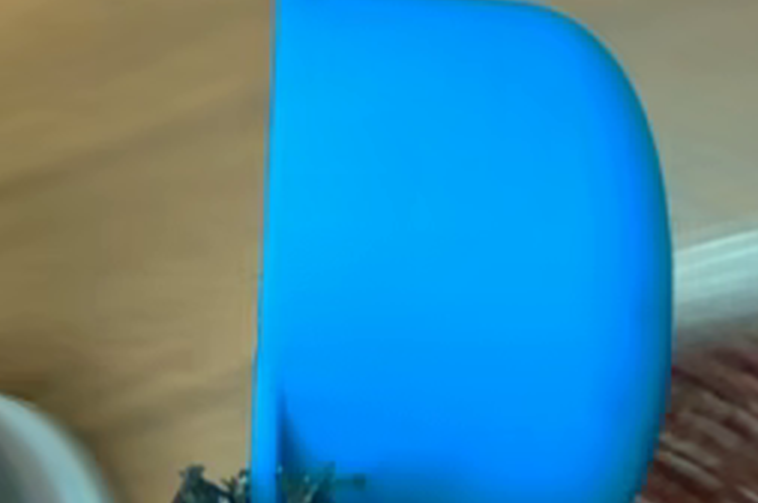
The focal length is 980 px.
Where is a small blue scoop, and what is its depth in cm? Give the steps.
Position in the image: (462, 247)
Opposite edges: (264, 271), (668, 293)
Apparent span = √((668 - 264)² + (293 - 271)²) = 405 px
True span ≈ 4.2 cm
Depth = focal length · true span / apparent span = 980 · 4.2 / 405 = 10.2 cm
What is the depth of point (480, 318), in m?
0.10
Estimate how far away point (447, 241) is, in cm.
9.7
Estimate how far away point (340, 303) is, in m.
0.10
